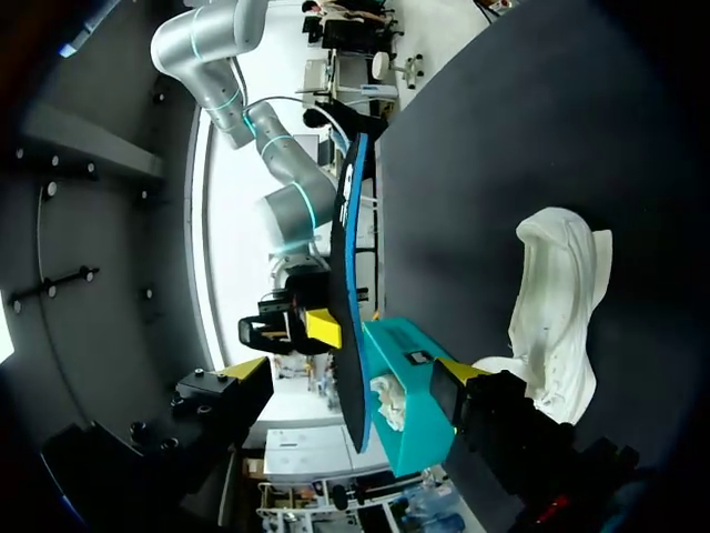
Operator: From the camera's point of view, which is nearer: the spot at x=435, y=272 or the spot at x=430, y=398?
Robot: The spot at x=430, y=398 is the nearer one.
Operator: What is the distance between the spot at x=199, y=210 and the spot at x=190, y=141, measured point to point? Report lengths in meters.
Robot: Approximately 1.00m.
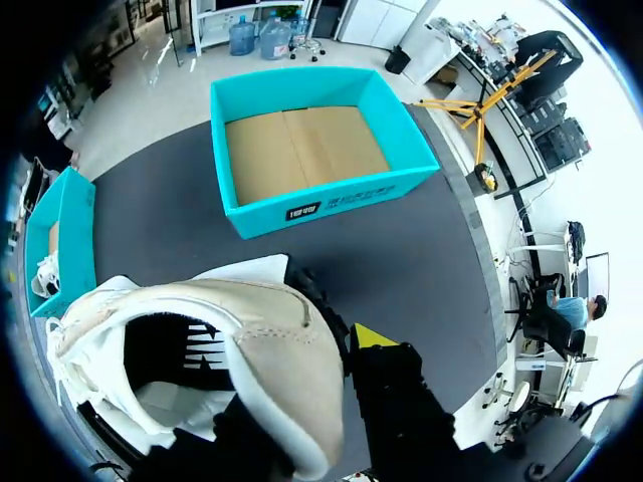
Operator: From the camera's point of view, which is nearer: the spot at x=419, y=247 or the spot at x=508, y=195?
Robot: The spot at x=419, y=247 is the nearer one.
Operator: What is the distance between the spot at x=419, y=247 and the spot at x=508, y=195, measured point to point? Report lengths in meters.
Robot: Approximately 2.28m.
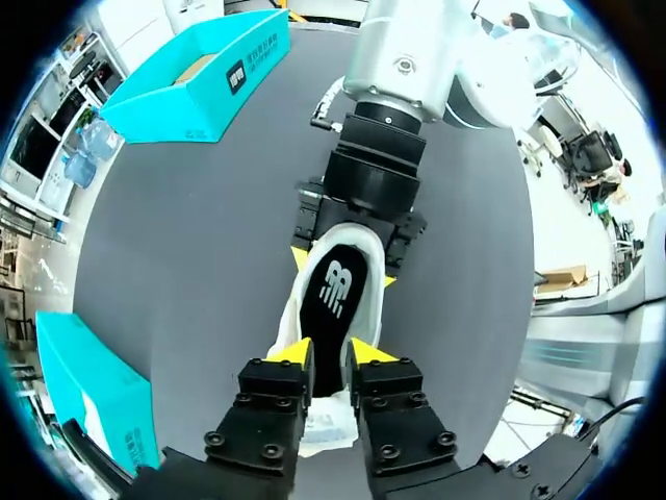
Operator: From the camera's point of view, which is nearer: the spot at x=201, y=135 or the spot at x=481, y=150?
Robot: The spot at x=201, y=135 is the nearer one.
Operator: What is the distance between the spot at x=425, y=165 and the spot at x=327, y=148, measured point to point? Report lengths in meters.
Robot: Approximately 0.17m.
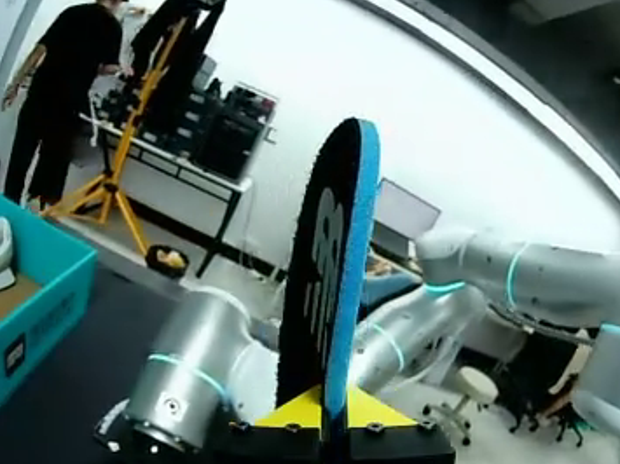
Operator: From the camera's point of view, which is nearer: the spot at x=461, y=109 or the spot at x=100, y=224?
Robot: The spot at x=100, y=224 is the nearer one.
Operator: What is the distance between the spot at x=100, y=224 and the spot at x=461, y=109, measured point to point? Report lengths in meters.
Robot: Approximately 3.14m.
